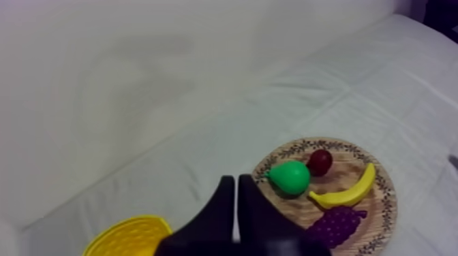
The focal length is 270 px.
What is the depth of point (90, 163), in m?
0.618
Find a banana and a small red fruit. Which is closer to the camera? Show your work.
Banana: pixel (347, 197), depth: about 46.7 cm
Small red fruit: pixel (320, 161), depth: about 53.3 cm
Comparison: 46.7 < 53.3
Closer to the camera: banana
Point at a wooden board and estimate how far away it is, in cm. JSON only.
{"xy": [366, 243], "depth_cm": 42.0}
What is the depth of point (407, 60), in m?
0.787
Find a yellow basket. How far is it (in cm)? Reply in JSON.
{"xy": [131, 239], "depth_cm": 46.4}
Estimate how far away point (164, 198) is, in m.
0.586
